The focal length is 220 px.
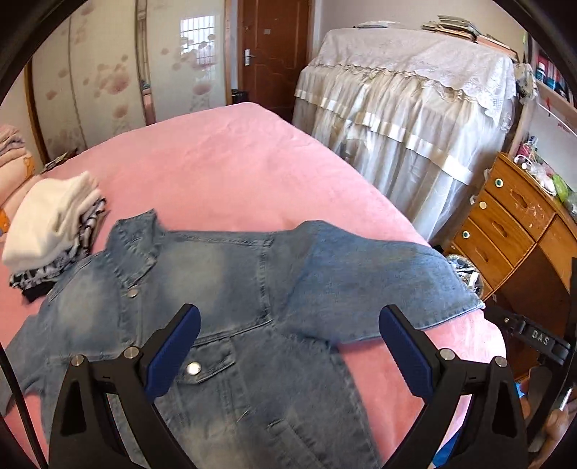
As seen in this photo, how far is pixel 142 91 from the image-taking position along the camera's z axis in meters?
1.274

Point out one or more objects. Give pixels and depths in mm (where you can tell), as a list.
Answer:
- pink blanket [231, 170]: 568 mm
- denim jacket [231, 296]: 314 mm
- lace cover [408, 94]
- brown wooden door [274, 54]: 1888 mm

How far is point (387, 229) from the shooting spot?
42.3 cm

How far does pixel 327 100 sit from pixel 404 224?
112.6cm

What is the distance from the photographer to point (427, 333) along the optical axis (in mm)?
265

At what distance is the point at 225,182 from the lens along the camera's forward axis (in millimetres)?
523

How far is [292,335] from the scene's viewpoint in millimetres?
272

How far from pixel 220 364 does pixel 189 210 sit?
332 mm

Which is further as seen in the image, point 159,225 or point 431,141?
point 431,141

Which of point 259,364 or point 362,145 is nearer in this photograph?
point 259,364

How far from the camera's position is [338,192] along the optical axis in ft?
1.615

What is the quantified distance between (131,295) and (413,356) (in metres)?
0.391

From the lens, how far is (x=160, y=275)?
33.2 cm

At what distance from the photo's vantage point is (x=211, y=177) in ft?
1.779

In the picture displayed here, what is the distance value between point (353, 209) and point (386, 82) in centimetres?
89.1

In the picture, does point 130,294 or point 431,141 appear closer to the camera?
point 130,294

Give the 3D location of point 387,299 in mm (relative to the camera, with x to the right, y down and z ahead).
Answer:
(155, 84, 311)

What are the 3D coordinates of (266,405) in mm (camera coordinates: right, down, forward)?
(-24, 190, 212)
